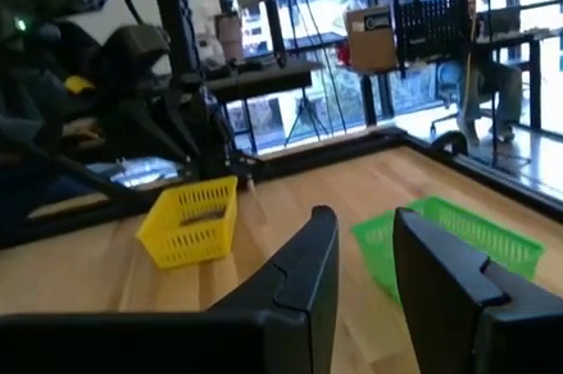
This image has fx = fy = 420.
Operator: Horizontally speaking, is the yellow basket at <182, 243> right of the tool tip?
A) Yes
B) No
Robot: B
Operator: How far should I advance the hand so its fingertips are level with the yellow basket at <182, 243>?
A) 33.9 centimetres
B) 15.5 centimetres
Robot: A
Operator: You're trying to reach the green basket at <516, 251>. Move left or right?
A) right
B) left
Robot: A
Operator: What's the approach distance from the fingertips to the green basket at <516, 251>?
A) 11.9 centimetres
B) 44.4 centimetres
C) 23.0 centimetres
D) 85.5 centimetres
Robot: C
